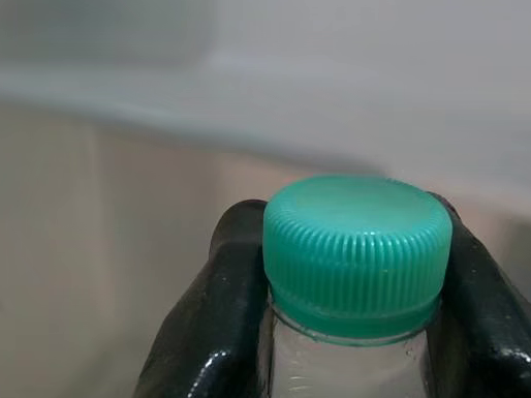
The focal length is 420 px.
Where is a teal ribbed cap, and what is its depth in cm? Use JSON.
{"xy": [355, 246], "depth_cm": 5.8}
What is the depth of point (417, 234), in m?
0.061
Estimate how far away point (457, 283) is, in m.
0.065
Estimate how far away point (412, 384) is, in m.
0.072
